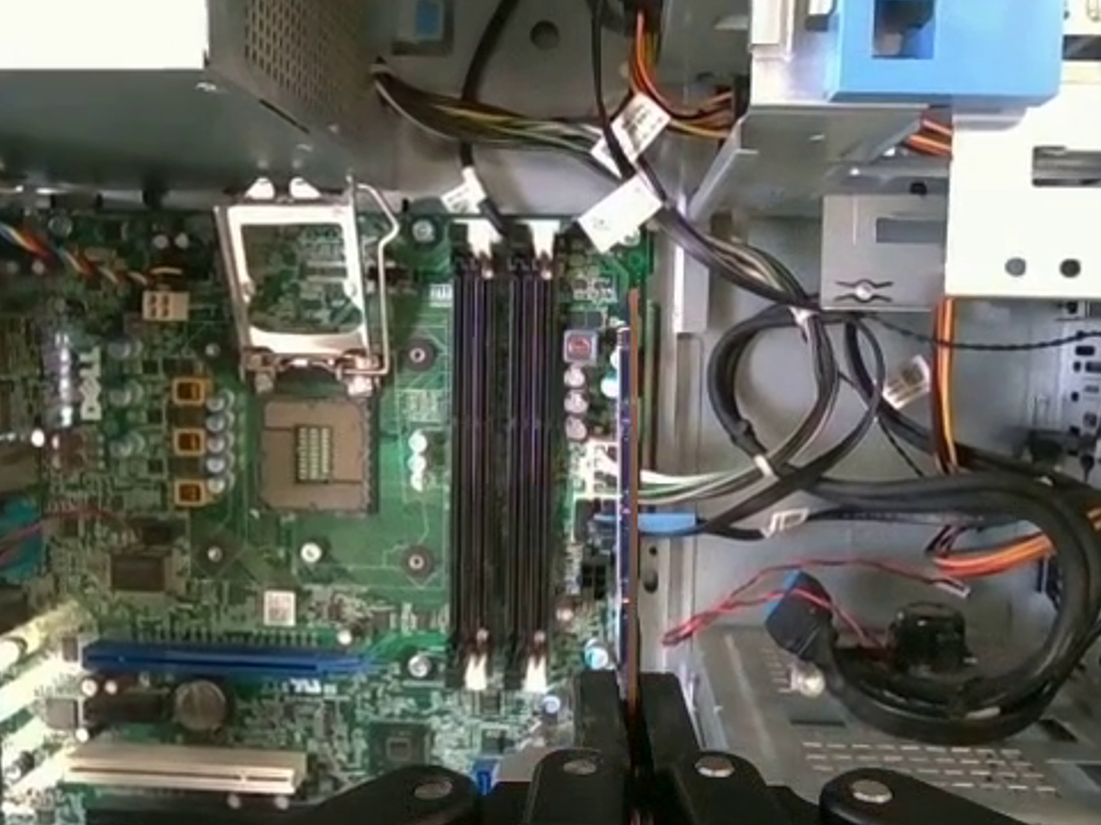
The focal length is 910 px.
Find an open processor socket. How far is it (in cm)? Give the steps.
Position in the image: (315, 436)
Opposite edges: (315, 399), (315, 509)
Span in pixels = 509 - 399 = 110 px
Physical span ≈ 4.0 cm
Depth = focal length × physical span / span in pixels = 910 × 4.0 / 110 = 33.1 cm
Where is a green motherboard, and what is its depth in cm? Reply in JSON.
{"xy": [315, 551], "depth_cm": 32.9}
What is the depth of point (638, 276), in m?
0.317
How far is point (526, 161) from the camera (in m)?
0.325
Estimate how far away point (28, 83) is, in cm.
18.9
